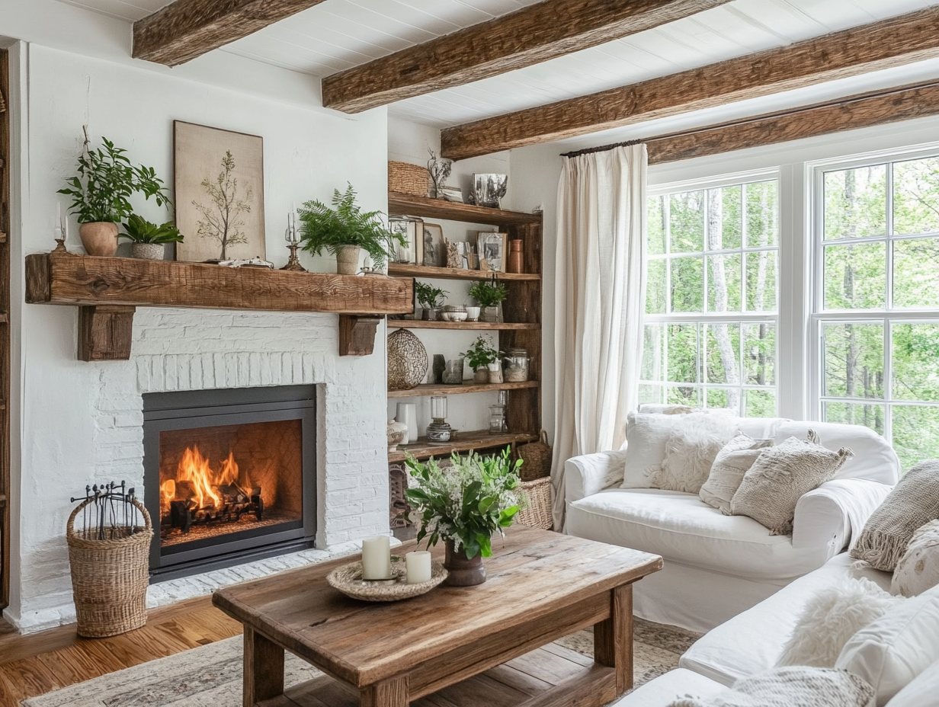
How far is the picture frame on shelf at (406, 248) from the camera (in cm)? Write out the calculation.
Edges: (406, 215), (406, 263)
Actual size ≈ 27.1 cm
Size in the image = 263 - 215 = 48 px
Focal length ≈ 780 px
Depth = focal length · actual size / size in the image = 780 · 27.1 / 48 = 440.4 cm
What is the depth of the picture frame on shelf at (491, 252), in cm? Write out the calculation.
Edges: (492, 231), (492, 270)
Actual size ≈ 24.7 cm
Size in the image = 270 - 231 = 39 px
Depth = focal length · actual size / size in the image = 780 · 24.7 / 39 = 494.0 cm
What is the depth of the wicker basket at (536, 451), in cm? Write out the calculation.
Edges: (541, 428), (541, 478)
Actual size ≈ 31.2 cm
Size in the image = 478 - 428 = 50 px
Depth = focal length · actual size / size in the image = 780 · 31.2 / 50 = 486.7 cm
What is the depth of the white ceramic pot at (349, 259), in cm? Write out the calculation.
Edges: (348, 244), (348, 275)
Actual size ≈ 14.6 cm
Size in the image = 275 - 244 = 31 px
Depth = focal length · actual size / size in the image = 780 · 14.6 / 31 = 367.4 cm
